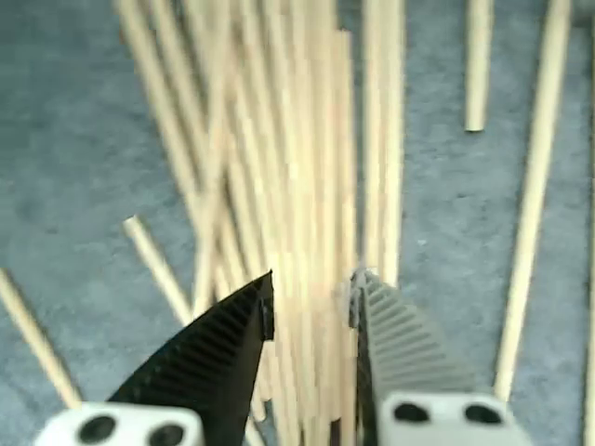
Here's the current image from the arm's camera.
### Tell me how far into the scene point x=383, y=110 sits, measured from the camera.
12.8 cm

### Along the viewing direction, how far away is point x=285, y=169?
13.6 cm

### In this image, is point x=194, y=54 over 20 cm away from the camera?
no

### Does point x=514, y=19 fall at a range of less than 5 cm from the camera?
no

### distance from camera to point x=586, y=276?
14.6 cm

